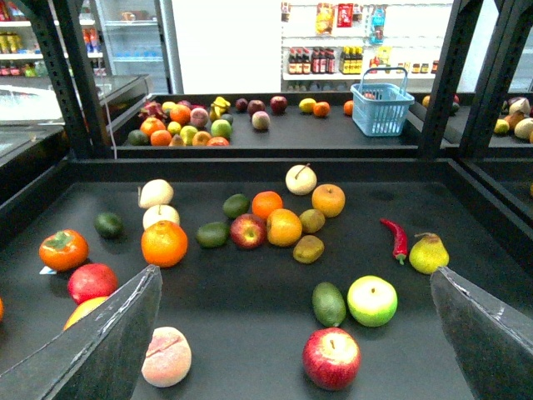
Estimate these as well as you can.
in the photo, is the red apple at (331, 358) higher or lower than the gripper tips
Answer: Lower.
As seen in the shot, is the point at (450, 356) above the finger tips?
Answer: No.
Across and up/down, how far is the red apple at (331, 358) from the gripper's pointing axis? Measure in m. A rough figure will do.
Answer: Right by 0.08 metres, down by 0.34 metres.
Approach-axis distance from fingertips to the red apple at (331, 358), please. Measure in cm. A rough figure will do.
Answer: About 21 centimetres.
